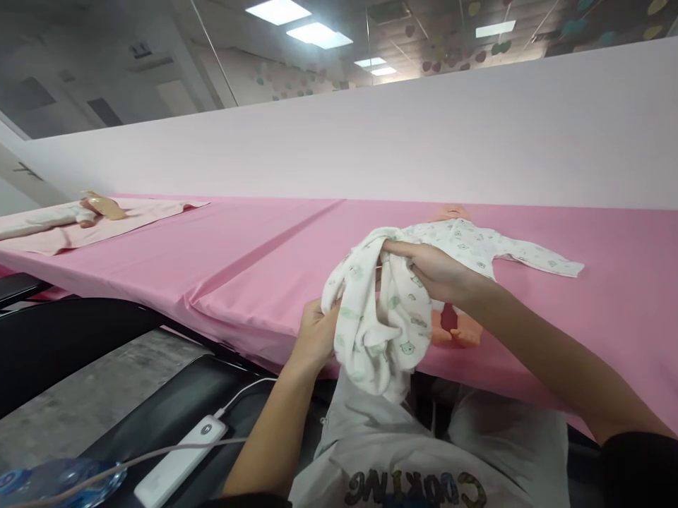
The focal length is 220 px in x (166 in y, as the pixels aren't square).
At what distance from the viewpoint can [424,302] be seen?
0.684ft

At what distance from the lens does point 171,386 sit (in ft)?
2.167

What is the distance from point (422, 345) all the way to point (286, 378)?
0.495 ft

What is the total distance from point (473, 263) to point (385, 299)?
0.833 ft

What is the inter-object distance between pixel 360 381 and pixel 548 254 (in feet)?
1.681

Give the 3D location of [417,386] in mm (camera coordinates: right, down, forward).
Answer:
(234, 516, 621)

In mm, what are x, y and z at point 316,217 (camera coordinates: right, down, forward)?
(-80, -189, 875)

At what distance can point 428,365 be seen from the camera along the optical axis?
11.76 inches

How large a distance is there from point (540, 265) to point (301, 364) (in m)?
0.511

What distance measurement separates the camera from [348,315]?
207 mm

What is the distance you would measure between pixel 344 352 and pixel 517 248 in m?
0.463

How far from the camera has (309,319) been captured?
25.0 cm

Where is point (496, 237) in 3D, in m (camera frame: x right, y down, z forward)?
(0.365, -0.051, 0.461)

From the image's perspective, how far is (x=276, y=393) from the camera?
24.2 cm

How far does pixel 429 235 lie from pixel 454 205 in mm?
178

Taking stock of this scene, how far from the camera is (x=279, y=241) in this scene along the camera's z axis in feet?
2.352

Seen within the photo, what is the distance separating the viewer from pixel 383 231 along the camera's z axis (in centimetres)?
21.8

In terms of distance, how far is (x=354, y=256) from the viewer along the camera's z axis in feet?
0.688
